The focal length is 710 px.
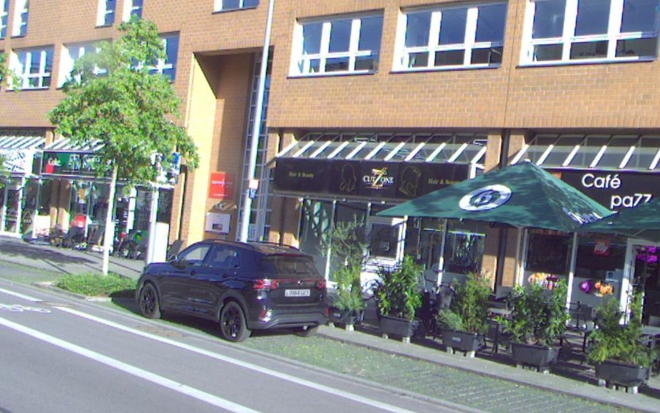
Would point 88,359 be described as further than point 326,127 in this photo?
No

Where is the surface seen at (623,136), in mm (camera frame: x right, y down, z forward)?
(7133, -1651, 16708)

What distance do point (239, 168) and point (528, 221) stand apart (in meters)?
15.7

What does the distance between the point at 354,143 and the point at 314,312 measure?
31.8 feet

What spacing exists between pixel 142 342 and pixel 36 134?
26.0 meters

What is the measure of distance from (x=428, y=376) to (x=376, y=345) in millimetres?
2052

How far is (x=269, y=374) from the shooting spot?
923 cm

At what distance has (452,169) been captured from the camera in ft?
59.0

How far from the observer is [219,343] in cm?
1165

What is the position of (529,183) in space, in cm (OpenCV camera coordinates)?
(354, -40, 1235)

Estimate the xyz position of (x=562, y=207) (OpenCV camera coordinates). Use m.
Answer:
(3.93, 0.00, 11.66)

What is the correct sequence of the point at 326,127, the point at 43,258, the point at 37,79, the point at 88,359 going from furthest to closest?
the point at 37,79 → the point at 43,258 → the point at 326,127 → the point at 88,359

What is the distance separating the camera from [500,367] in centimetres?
1079

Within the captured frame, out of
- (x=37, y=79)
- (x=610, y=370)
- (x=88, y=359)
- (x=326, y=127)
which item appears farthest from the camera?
(x=37, y=79)

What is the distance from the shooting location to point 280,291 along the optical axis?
38.0 feet

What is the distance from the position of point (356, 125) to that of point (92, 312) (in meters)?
9.68

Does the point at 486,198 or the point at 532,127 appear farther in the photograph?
the point at 532,127

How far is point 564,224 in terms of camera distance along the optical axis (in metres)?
10.8

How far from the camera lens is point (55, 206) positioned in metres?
31.1

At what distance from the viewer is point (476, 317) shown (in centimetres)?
1144

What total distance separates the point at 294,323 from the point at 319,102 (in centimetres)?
1108

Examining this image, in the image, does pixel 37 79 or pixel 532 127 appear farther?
pixel 37 79

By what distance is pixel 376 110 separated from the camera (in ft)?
66.7
